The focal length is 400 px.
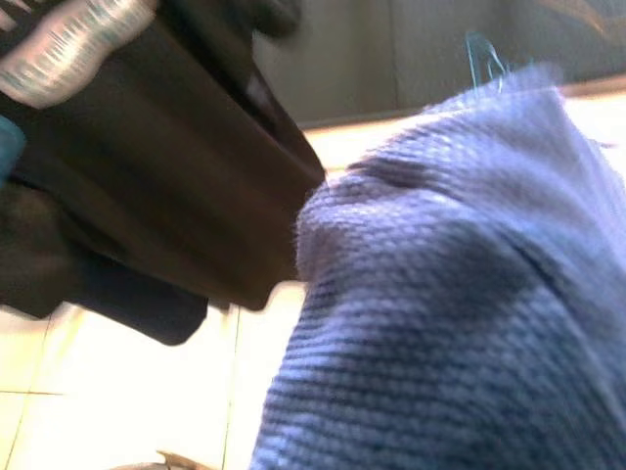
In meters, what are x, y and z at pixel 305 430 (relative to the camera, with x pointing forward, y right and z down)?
(0.077, -0.002, 0.040)

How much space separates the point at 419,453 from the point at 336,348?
24 millimetres

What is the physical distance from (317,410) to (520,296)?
46 mm

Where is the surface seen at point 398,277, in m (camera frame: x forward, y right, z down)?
(0.081, 0.018, 0.010)

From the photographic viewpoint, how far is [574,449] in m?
0.065

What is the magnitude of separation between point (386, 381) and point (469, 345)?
0.67 inches

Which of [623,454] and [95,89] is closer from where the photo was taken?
[623,454]

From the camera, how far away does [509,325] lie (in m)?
0.073

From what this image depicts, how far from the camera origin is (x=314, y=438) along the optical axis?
7.5cm

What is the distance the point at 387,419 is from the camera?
0.071 m

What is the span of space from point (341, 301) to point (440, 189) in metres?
0.034

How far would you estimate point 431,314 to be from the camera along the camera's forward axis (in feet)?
0.251

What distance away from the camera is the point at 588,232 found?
9.0 cm

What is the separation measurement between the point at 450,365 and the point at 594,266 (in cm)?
4.1

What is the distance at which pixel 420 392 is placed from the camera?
0.070 meters

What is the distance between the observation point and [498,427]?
6.6cm

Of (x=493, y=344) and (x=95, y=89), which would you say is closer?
(x=493, y=344)

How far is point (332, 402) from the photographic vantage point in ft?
0.252

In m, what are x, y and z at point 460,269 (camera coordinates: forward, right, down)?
(0.079, 0.030, 0.008)

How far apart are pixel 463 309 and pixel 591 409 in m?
0.026

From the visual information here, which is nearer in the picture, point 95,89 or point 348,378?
point 348,378
